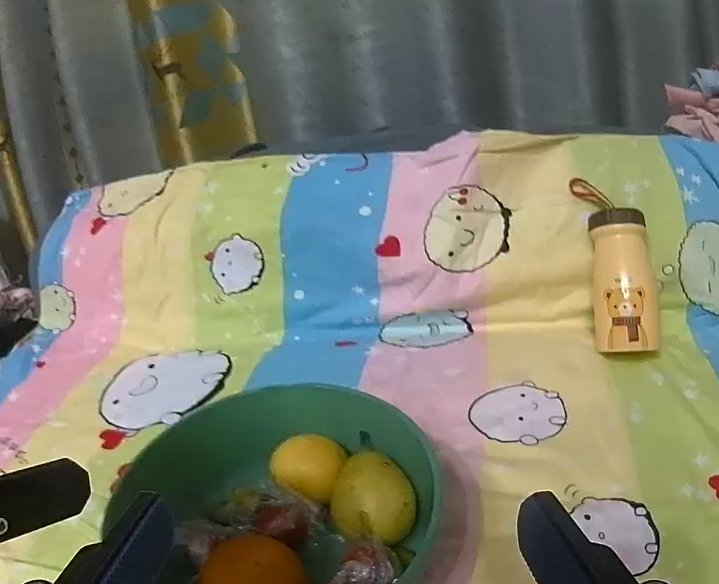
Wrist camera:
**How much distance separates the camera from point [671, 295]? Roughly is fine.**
around 440 millimetres

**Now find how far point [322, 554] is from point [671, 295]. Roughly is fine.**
around 448 millimetres

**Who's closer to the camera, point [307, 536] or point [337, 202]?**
point [307, 536]

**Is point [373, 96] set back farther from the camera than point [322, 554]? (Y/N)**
Y

